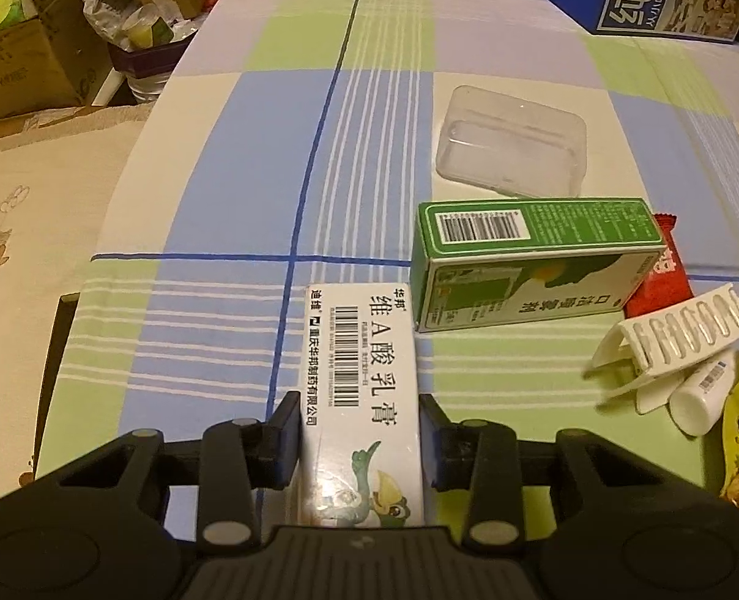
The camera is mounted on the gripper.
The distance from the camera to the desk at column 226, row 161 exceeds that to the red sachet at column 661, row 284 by 6.3 cm.
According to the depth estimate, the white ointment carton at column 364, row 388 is 14.4 cm from the camera.
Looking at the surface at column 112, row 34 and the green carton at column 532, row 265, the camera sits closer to the green carton at column 532, row 265.
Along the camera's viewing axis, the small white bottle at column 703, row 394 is 16.6 cm out.
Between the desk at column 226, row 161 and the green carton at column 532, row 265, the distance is 19.4 cm.
